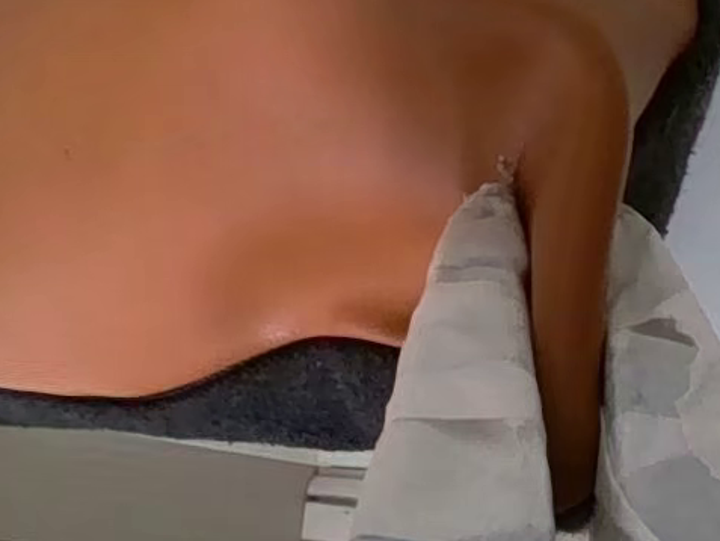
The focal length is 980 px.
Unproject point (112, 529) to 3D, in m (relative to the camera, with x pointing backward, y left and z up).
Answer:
(-0.734, 0.179, -0.191)

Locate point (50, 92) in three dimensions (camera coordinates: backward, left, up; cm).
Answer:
(-19.4, 5.9, 3.4)

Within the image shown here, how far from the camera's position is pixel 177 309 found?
0.19m

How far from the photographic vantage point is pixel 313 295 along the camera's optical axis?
0.559 ft

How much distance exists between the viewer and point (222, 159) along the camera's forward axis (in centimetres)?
17.2

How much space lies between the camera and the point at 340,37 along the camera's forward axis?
15.0 centimetres

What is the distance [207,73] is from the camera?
0.17 metres

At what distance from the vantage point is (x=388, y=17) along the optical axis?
143 millimetres

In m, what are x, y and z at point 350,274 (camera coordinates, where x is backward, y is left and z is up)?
(-0.163, 0.001, -0.001)

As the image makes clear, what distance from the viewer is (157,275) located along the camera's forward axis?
191mm

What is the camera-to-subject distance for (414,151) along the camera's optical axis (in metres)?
0.15

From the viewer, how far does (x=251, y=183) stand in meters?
0.17
